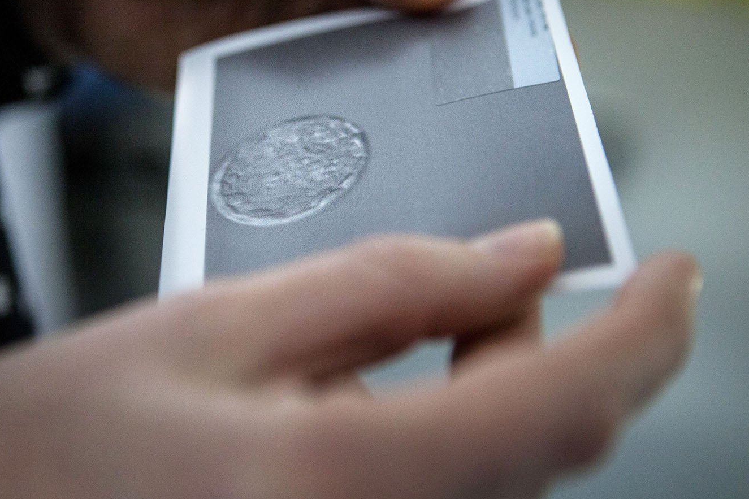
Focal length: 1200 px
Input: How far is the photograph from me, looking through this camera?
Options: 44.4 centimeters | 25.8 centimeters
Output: 25.8 centimeters
